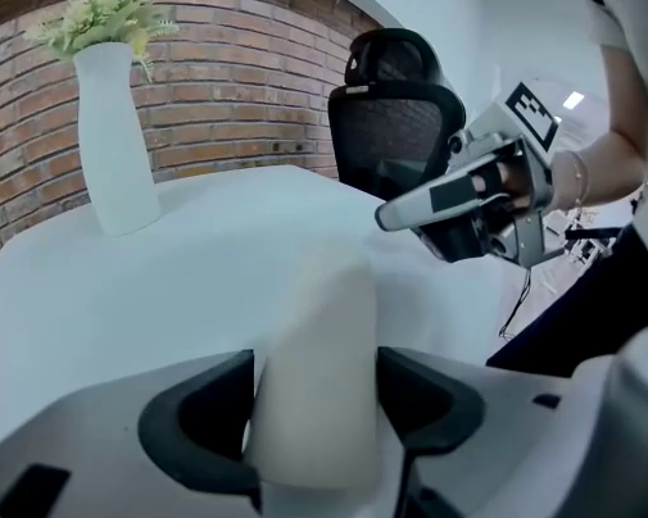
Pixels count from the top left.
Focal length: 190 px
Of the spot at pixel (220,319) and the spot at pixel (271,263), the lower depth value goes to the spot at pixel (220,319).
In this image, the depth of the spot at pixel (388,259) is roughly eight inches.
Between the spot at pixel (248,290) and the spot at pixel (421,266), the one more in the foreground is the spot at pixel (248,290).
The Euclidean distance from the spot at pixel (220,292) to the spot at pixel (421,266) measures eight inches.
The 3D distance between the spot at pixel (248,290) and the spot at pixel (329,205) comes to nine inches.
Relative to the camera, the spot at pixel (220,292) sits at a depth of six inches.
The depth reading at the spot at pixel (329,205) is thirteen inches.
